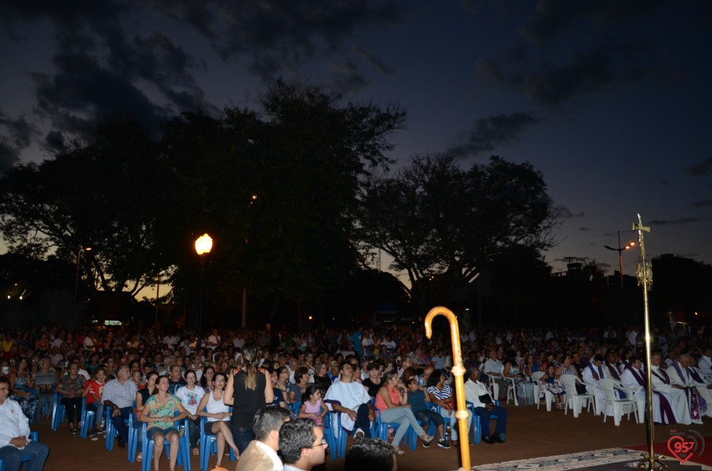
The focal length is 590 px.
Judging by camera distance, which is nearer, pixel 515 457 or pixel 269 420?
pixel 269 420

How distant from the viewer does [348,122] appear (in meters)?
25.9

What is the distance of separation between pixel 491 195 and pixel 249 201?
1235 centimetres

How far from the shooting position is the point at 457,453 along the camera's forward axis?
8.41m

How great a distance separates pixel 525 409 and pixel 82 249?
2735 cm

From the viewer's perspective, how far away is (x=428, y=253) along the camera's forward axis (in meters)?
29.5

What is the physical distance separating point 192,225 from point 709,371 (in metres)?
19.5

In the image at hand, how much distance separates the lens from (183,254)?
2541 centimetres

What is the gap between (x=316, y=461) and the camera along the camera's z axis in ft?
12.3

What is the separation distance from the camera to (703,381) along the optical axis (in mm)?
11875

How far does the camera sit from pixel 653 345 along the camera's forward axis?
64.0 ft

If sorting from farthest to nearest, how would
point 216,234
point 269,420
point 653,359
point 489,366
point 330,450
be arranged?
point 216,234, point 489,366, point 653,359, point 330,450, point 269,420

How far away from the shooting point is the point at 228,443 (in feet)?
25.6

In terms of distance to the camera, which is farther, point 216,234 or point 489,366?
point 216,234

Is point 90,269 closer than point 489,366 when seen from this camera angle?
No

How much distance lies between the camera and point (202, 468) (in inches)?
298

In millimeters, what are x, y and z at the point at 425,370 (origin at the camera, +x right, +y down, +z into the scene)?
(1265, 2462, 10836)

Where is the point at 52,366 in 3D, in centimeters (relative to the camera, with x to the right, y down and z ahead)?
(-625, 269, 1223)

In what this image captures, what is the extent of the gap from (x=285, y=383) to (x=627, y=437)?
5.57m

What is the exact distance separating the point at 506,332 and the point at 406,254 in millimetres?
6536

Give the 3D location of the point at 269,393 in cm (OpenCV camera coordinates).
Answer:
(-95, 173, 650)

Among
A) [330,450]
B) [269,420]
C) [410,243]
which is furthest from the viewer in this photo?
[410,243]

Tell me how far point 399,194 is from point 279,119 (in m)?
8.40
